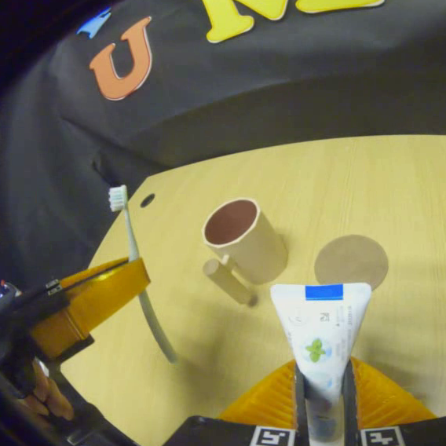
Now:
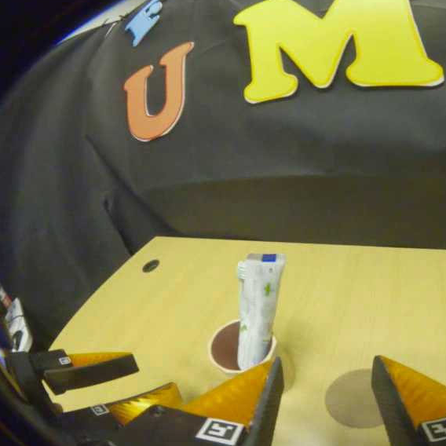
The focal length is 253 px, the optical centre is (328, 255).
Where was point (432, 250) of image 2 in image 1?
[404, 139]
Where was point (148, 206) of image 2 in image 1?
[134, 151]
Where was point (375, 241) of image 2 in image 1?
[349, 136]
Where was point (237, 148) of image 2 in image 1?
[208, 78]
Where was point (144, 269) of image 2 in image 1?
[142, 205]
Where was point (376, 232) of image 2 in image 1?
[348, 127]
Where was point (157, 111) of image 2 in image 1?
[127, 73]
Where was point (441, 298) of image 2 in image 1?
[415, 175]
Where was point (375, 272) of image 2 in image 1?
[351, 160]
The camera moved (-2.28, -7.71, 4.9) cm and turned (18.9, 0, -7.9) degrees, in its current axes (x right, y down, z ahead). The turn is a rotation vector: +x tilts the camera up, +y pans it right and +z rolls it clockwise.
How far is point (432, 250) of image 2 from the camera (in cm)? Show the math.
Same point in image 1: (404, 139)
Lens distortion: too large to triangulate
Depth ≈ 48.5 cm
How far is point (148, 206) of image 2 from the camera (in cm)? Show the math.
Same point in image 1: (134, 151)
Lens distortion: too large to triangulate
Depth ≈ 60.6 cm
